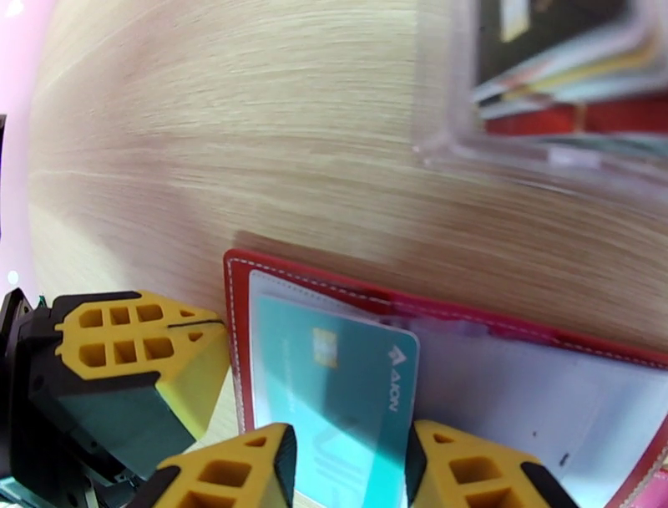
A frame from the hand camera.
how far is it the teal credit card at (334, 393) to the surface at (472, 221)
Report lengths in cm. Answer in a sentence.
The teal credit card at (334, 393) and the surface at (472, 221) sit about 6.0 cm from each other.

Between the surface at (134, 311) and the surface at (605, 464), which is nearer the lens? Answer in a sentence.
Of the surface at (605, 464) and the surface at (134, 311), nearest the camera position is the surface at (605, 464).

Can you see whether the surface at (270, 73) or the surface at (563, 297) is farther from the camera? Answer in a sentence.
Depth comparison of the surface at (270, 73) and the surface at (563, 297): the farther is the surface at (270, 73).

